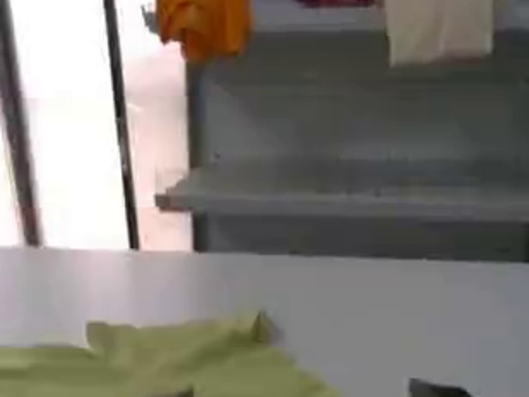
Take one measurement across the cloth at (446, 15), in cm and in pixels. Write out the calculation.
Physical span ~ 19.1 cm
Edges: (386, 21), (491, 11)
Span in pixels = sqrt((491 - 386)**2 + (21 - 11)**2) = 105 px
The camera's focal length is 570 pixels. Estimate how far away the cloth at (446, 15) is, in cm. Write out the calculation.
Depth = focal length * physical span / span in pixels = 570 * 19.1 / 105 = 103.7 cm
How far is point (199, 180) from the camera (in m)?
1.33
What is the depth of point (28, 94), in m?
1.82
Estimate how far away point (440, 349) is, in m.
0.45
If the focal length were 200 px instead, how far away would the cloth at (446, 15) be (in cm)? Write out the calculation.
Depth = focal length * physical span / span in pixels = 200 * 19.1 / 105 = 36.4 cm
